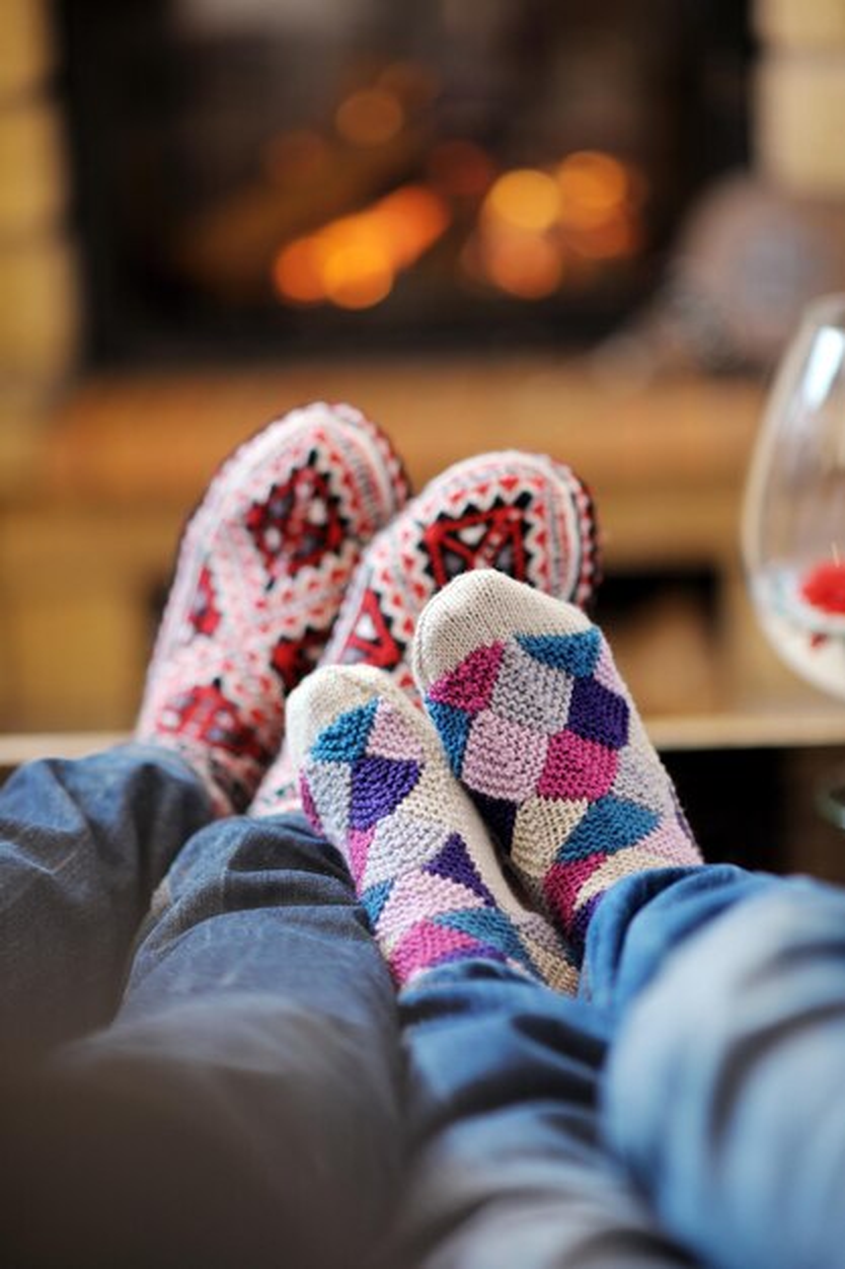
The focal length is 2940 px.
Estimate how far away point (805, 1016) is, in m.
1.02
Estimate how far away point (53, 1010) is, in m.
1.24
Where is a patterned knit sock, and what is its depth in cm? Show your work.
Position in the image: (262, 590)
Edges: (189, 761), (343, 408)
Apparent size = √((343 − 189)² + (761 − 408)²) = 385 px
Real size ≈ 21.0 cm
Depth = focal length × real size ÷ apparent size = 2940 × 21.0 ÷ 385 = 160.4 cm
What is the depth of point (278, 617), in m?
1.59
